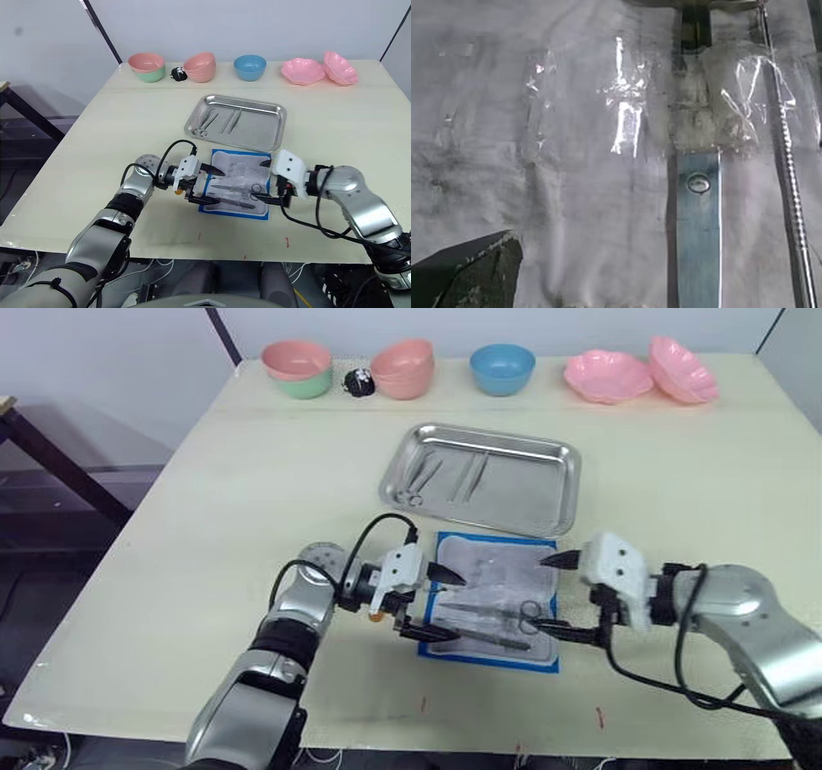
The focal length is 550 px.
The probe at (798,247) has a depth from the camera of ninety-nine millimetres.
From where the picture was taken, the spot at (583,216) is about one hundred six millimetres away.
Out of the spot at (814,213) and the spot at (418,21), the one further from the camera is the spot at (418,21).
